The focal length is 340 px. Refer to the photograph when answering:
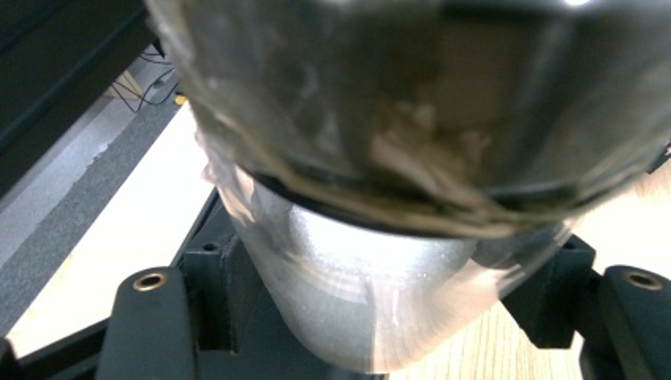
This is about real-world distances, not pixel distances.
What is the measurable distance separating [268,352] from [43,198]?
146.2 cm

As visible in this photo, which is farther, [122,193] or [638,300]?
[122,193]

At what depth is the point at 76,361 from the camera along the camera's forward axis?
6.2 centimetres

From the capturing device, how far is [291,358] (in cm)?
25.3

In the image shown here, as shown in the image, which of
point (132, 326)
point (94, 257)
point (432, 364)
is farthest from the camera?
point (94, 257)

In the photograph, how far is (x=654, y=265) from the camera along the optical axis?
0.861 ft

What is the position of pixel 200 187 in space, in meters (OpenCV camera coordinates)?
(-0.145, -0.002, 0.371)

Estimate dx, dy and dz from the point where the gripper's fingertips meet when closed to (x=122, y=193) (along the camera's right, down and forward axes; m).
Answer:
(-0.248, -0.001, 0.269)

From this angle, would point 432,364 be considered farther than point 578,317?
Yes

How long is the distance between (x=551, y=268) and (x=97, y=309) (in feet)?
1.163

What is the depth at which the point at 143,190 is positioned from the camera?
0.380 meters

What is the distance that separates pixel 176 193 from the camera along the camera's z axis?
0.371 m

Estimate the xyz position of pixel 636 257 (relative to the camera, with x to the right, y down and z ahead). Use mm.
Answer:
(239, 54, 268)

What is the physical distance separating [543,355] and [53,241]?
1465mm

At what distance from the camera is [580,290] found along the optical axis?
0.243 ft

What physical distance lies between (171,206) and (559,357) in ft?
1.193

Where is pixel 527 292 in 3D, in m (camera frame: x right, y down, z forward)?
(0.046, 0.025, 0.082)

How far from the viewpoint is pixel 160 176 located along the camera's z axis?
0.390 metres

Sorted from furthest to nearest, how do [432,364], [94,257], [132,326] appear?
1. [94,257]
2. [432,364]
3. [132,326]

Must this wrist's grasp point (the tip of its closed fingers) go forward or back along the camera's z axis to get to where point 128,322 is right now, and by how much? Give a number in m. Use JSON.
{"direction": "back", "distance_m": 0.055}

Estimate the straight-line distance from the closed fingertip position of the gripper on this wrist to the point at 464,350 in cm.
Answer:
19.0

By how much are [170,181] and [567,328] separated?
388 mm

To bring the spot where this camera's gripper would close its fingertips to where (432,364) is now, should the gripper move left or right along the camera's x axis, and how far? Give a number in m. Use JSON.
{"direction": "right", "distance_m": 0.059}

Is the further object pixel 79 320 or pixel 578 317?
pixel 79 320

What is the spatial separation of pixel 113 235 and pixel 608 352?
39.8cm

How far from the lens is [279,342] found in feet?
0.857

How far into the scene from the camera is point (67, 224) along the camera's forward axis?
121.9 cm
